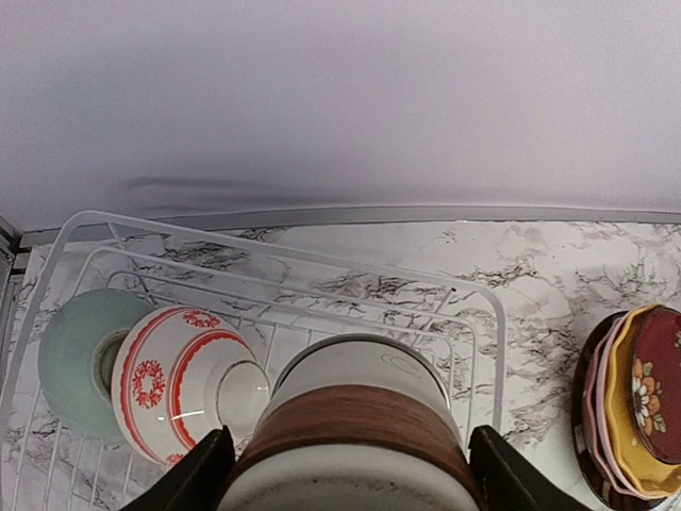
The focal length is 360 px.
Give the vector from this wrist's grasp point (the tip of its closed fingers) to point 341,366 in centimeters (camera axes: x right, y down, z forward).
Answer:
(-0.3, -2.3, 0.8)

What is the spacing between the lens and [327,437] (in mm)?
65

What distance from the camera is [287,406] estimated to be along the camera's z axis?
0.08m

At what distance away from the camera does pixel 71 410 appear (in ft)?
0.57

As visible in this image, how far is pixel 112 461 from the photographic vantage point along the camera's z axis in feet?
0.76

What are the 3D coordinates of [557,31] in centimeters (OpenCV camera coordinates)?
(16.2, -17.8, 20.4)

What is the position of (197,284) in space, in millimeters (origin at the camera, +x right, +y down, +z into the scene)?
(-140, 20, 316)

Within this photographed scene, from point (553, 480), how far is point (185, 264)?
410mm

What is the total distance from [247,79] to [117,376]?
21.8 cm

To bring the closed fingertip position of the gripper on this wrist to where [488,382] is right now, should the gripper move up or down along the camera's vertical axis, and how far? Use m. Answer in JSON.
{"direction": "down", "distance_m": 0.056}

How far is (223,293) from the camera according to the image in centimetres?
31.6

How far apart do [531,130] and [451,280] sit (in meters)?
0.17

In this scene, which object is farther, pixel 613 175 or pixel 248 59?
pixel 613 175

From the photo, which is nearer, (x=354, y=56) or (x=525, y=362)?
(x=354, y=56)

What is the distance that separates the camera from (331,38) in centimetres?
21.3

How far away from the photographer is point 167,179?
310mm

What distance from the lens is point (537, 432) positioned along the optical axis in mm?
279

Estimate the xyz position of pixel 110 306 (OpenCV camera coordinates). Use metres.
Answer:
(-0.160, 0.029, 0.206)

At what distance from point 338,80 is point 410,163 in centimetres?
11.8

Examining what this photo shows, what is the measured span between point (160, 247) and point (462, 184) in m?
0.32

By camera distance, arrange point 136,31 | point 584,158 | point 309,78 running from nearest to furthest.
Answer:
point 136,31
point 309,78
point 584,158

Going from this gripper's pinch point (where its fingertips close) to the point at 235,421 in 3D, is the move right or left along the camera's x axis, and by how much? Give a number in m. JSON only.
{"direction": "left", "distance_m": 0.065}

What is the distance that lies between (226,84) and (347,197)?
0.569 feet

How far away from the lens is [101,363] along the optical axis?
0.17 m

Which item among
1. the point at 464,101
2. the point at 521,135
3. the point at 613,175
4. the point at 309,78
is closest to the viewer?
the point at 309,78

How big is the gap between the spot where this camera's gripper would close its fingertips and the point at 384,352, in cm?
3.3

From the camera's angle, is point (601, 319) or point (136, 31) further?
point (601, 319)
